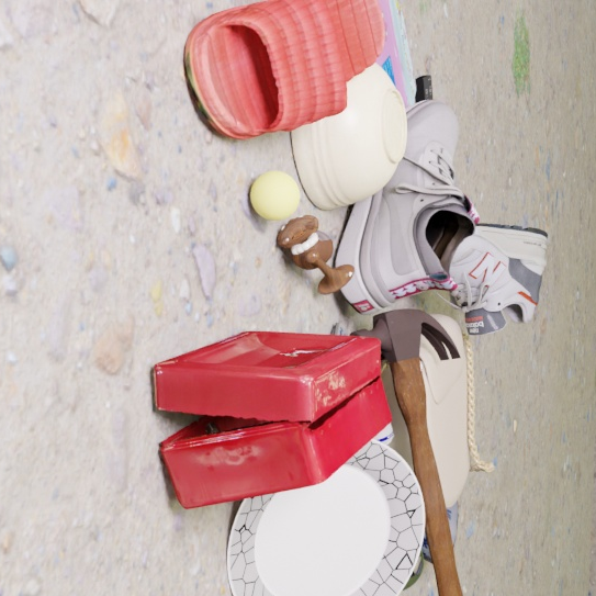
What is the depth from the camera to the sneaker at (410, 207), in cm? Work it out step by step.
Opposite edges: (442, 102), (376, 313)
True size across the line of sight ≈ 22.3 cm
Size in pixels = sqrt((442 - 376)^2 + (313 - 102)^2) = 221 px
Focal length ≈ 1010 px
Distance from the camera = focal length * true size / size in pixels = 1010 * 22.3 / 221 = 101.9 cm
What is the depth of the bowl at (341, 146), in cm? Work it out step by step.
Opposite edges: (302, 189), (403, 102)
True size across the line of sight ≈ 12.5 cm
Size in pixels = sqrt((403 - 302)^2 + (189 - 102)^2) = 133 px
Distance from the camera = focal length * true size / size in pixels = 1010 * 12.5 / 133 = 94.9 cm
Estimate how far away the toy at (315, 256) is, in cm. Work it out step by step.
Opposite edges: (287, 221), (344, 285)
True size across the line of sight ≈ 7.7 cm
Size in pixels = sqrt((344 - 287)^2 + (285 - 221)^2) = 86 px
Distance from the camera = focal length * true size / size in pixels = 1010 * 7.7 / 86 = 90.4 cm
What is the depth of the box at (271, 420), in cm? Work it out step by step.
Opposite edges: (156, 408), (388, 408)
True size across the line of sight ≈ 17.2 cm
Size in pixels = 388 - 156 = 232 px
Distance from the camera = focal length * true size / size in pixels = 1010 * 17.2 / 232 = 74.9 cm
